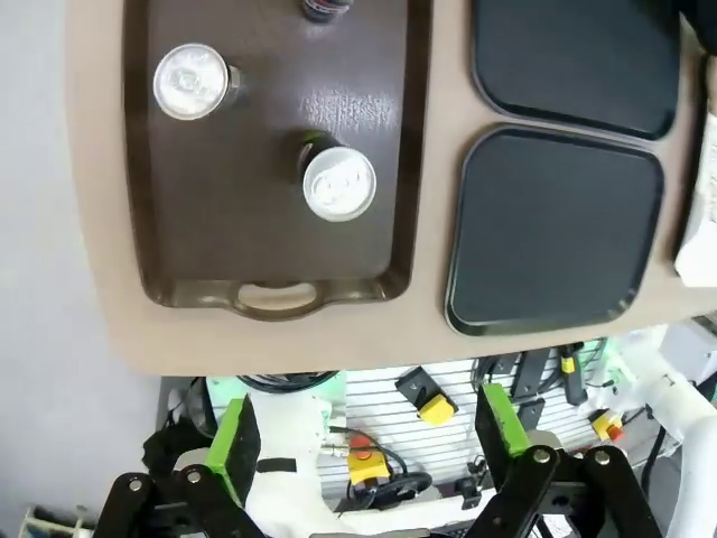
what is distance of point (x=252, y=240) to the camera 0.407 m.
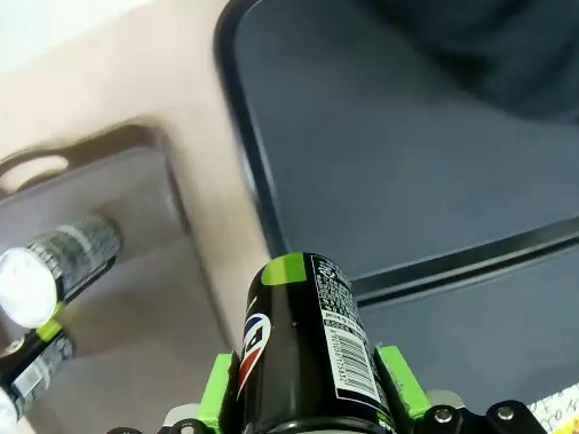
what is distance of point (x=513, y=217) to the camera 0.322 m.
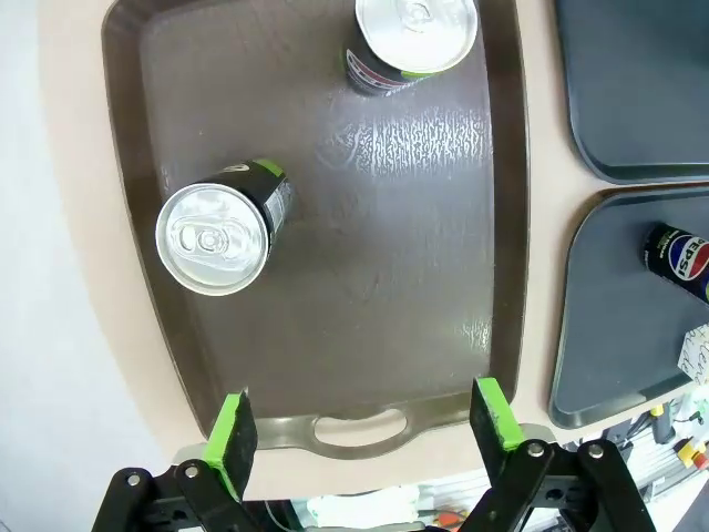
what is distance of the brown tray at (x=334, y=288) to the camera 0.309 m.
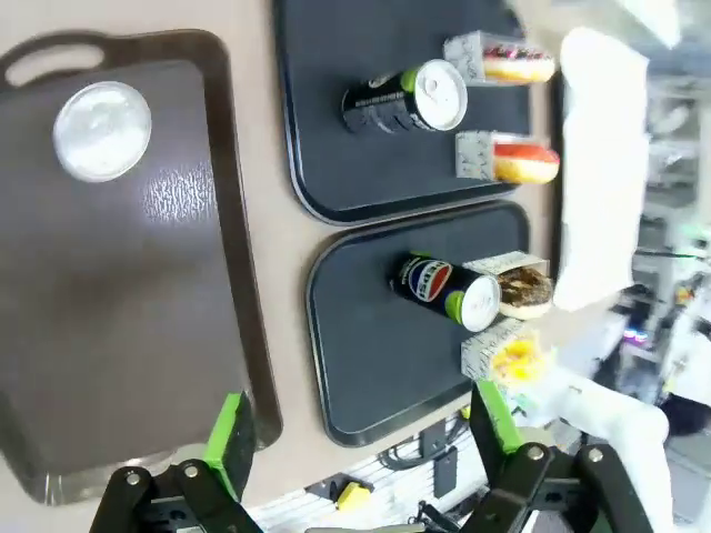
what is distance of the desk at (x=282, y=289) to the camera 0.374 m.
